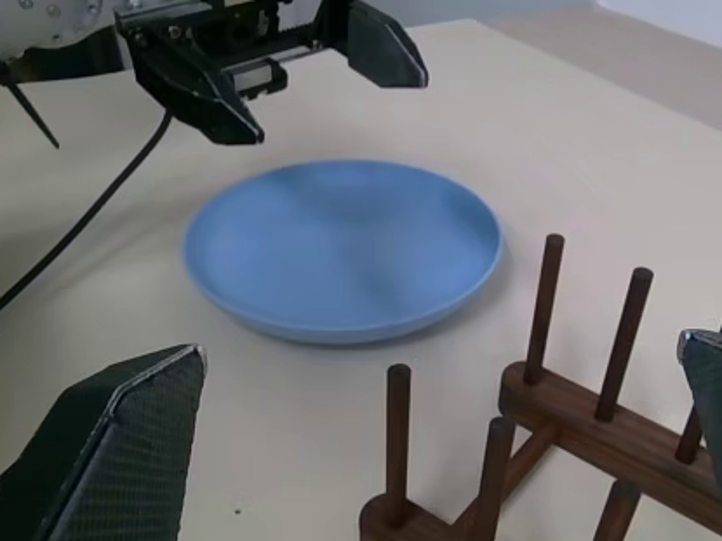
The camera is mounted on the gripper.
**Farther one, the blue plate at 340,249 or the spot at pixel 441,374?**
the blue plate at 340,249

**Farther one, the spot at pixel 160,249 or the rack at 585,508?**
the spot at pixel 160,249

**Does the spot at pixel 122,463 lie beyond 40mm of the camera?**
yep

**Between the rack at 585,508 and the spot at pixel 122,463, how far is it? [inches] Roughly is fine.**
about 10in

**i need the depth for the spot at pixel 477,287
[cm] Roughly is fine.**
about 37cm

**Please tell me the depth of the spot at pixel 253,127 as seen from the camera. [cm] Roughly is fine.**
about 28cm

